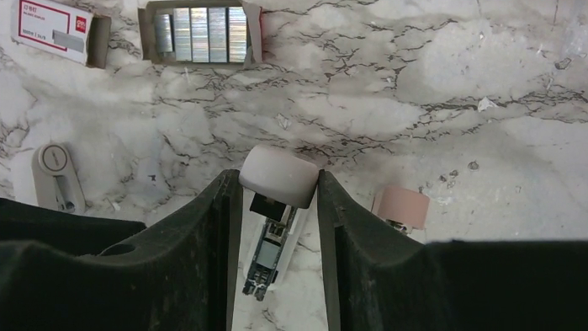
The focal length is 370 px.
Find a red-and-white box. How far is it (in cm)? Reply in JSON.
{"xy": [58, 28], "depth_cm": 25.5}
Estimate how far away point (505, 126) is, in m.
0.210
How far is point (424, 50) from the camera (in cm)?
21.3
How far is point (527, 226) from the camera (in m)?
0.218
